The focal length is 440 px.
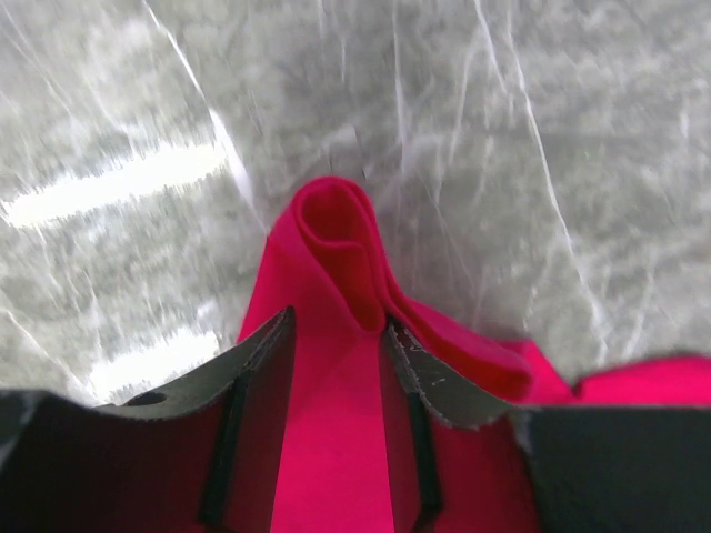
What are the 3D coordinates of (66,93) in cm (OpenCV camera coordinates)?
(-8.8, -5.4, 13.2)

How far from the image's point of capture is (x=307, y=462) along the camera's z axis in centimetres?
18.6

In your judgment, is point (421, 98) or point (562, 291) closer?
point (421, 98)

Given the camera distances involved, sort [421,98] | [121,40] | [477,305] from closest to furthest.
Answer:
[121,40], [421,98], [477,305]

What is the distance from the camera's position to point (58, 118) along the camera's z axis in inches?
5.26

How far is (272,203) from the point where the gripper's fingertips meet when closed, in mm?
47

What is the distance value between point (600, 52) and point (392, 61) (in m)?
0.081

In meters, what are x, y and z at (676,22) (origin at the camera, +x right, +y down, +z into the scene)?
(0.123, -0.094, 0.164)

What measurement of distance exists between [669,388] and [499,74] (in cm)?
17.1

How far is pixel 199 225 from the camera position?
151mm

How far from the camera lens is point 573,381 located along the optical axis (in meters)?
0.204

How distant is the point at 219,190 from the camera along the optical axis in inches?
5.86

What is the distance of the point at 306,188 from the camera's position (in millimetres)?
152

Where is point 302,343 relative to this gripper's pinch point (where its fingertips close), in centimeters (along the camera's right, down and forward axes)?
(-1.4, 1.1, 1.9)

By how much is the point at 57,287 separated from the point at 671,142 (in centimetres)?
24.3

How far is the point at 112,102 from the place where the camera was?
5.32 inches

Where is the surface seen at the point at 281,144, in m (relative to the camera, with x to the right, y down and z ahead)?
(-0.025, -0.043, 0.149)

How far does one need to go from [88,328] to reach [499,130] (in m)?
0.166

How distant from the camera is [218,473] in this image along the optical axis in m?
0.069

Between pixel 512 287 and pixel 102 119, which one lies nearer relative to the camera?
pixel 102 119

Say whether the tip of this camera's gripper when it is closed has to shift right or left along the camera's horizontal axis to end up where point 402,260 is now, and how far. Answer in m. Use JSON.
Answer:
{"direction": "right", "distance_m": 0.025}

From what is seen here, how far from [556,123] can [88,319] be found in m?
0.187

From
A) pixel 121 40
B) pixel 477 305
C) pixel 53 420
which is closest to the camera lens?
pixel 53 420

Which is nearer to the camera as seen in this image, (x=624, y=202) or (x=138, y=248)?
(x=138, y=248)

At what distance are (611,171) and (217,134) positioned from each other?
155mm

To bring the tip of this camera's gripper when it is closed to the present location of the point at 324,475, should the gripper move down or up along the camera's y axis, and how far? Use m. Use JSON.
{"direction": "down", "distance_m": 0.073}

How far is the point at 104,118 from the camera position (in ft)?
0.446
